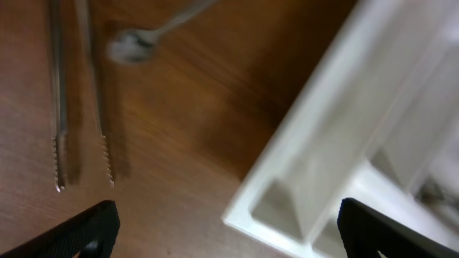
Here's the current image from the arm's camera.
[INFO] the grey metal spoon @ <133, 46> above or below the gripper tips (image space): above
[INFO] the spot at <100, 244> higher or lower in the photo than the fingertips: lower
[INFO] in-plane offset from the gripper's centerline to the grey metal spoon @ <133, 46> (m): 0.081 to the left, 0.050 up
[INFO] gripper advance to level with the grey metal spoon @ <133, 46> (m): 0.134
